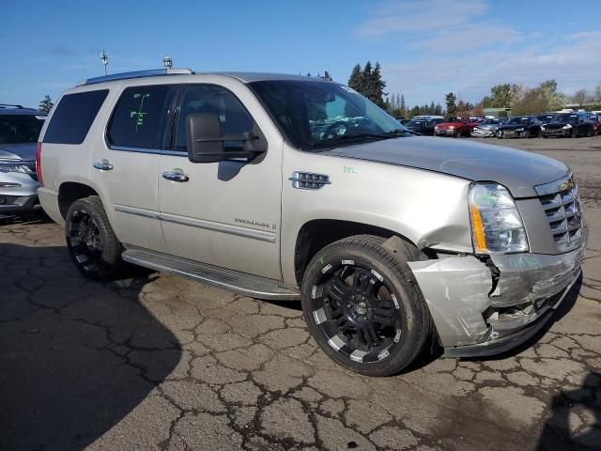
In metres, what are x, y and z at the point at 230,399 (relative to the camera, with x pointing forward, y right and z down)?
(2.96, -0.41, 1.02)

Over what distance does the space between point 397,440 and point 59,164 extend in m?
4.20

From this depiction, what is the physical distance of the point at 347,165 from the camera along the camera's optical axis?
3094 mm

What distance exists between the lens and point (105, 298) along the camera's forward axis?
182 inches

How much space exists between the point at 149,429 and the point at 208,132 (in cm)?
183

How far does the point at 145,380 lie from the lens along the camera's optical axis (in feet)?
10.4

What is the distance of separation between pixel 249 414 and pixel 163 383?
0.65 m

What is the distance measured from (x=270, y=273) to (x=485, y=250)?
1.54 metres

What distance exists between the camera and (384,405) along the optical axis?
2898 millimetres

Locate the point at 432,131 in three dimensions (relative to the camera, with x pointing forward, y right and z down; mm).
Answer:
(37719, 9819, -7024)

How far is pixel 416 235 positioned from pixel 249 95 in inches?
65.9

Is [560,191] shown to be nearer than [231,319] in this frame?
Yes

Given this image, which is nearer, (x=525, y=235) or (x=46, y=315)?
(x=525, y=235)

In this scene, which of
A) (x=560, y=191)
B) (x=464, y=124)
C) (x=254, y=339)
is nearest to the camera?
(x=560, y=191)

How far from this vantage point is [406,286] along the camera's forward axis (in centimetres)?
288

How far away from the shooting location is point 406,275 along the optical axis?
288 cm

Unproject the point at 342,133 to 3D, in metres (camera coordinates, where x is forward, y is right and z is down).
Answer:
(3.76, 0.31, -0.68)

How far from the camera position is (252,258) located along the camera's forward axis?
3684 millimetres

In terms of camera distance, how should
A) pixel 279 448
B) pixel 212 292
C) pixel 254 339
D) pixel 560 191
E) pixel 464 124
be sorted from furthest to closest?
pixel 464 124 → pixel 212 292 → pixel 254 339 → pixel 560 191 → pixel 279 448

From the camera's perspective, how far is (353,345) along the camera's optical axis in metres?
3.30

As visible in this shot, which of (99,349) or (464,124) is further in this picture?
(464,124)

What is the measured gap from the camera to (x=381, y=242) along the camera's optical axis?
304cm

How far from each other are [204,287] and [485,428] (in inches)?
115
